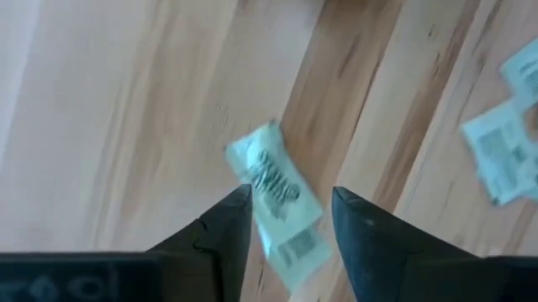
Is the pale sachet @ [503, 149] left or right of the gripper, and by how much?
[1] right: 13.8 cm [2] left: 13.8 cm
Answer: [1]
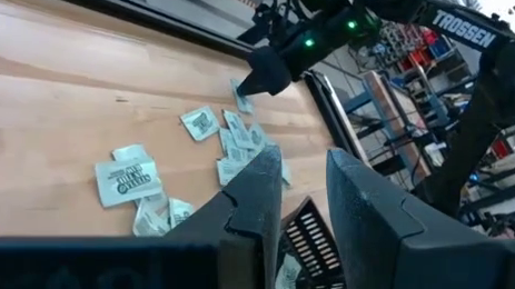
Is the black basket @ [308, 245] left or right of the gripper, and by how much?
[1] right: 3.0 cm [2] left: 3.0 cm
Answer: [1]
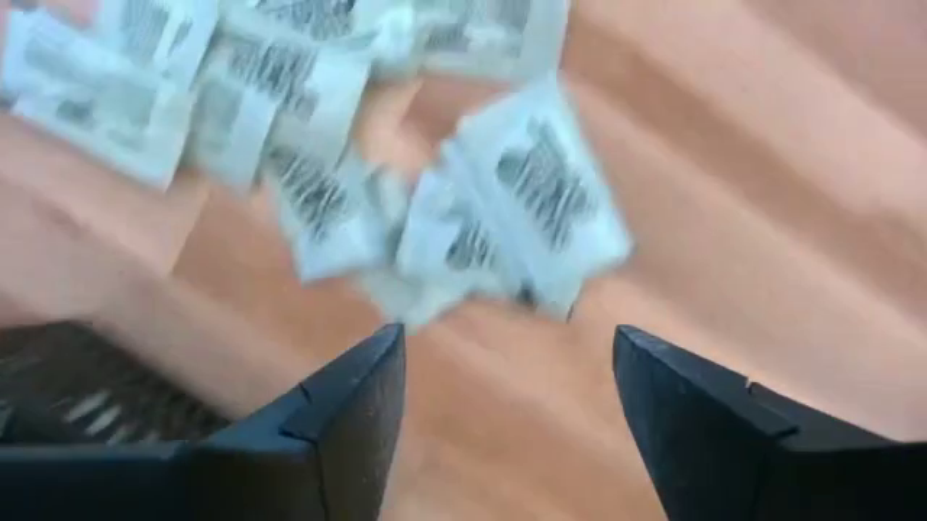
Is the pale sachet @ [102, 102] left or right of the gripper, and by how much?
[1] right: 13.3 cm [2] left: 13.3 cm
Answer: [2]
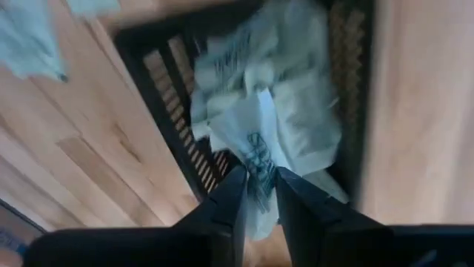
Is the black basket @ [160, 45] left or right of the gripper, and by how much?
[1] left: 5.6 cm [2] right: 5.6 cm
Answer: [1]
